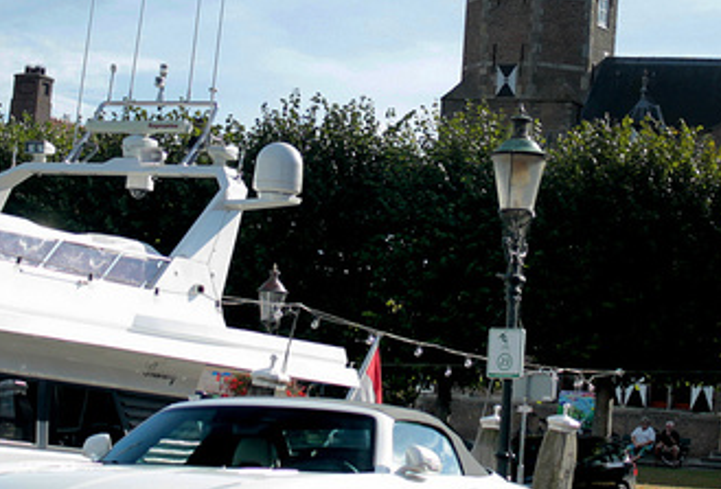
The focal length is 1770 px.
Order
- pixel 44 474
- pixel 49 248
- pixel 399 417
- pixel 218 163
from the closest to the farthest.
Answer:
pixel 44 474, pixel 399 417, pixel 49 248, pixel 218 163

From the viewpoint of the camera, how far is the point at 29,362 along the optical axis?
18.6 meters

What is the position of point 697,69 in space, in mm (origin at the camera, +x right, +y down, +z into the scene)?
(14326, -7449, 75653)

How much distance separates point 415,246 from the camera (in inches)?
1729

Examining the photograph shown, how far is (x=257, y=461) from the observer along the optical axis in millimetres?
9108

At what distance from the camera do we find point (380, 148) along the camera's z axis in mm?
47172

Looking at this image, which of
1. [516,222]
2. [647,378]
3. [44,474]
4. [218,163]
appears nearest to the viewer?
[44,474]

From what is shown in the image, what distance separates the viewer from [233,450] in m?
9.17

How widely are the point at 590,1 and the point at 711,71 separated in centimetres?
606

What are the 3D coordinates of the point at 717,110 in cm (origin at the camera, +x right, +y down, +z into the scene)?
(1474, -552, 7356)

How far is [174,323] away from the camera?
67.6ft

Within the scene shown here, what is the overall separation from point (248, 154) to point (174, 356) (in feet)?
91.0

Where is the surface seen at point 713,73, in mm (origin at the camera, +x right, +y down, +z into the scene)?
(14866, -7209, 75109)

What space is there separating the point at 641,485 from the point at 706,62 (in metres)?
41.5

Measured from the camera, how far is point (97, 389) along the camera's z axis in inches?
766

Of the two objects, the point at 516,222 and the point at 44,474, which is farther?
the point at 516,222

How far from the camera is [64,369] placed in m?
19.1

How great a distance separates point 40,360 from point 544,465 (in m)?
5.45

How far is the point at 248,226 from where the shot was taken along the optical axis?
44.5 m

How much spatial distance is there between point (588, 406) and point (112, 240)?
4535cm

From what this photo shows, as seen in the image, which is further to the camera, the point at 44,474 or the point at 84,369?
the point at 84,369

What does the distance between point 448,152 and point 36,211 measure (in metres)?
10.9

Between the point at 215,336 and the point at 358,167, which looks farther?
the point at 358,167
